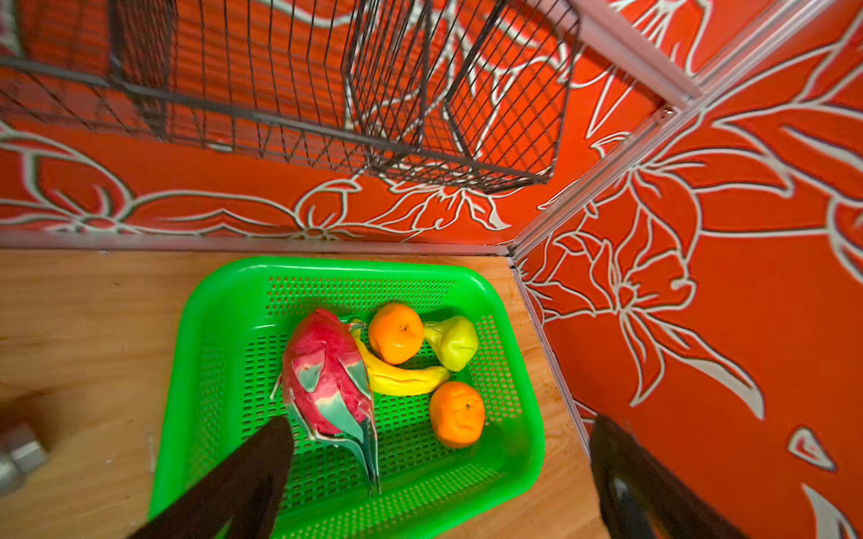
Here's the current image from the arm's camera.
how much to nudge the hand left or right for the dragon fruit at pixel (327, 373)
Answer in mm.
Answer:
108 mm left.
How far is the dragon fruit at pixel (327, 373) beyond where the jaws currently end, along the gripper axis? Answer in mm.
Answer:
158 mm.
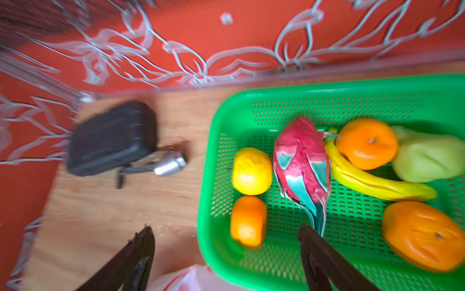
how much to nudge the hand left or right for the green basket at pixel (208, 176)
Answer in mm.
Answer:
33 mm left.
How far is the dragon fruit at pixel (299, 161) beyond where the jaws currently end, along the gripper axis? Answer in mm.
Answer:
136 mm.
